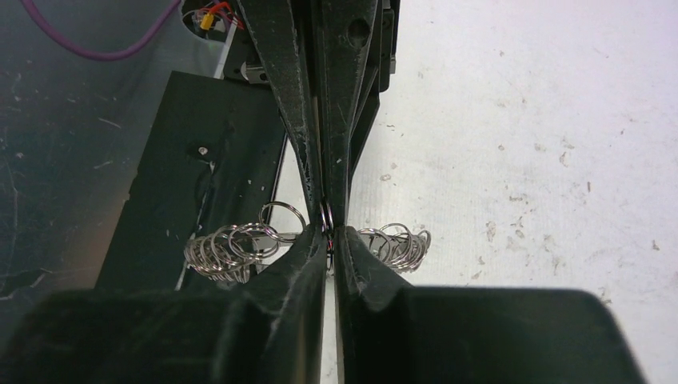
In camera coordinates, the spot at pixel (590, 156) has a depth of 0.408 m.
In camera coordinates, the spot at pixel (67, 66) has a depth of 0.365 m.
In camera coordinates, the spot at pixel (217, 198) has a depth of 0.338 m.
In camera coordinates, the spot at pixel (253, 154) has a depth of 0.357 m.
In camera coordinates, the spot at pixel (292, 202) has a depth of 0.346 m.
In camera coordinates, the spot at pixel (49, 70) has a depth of 0.361 m.
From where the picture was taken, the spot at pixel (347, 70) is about 0.128 m away.
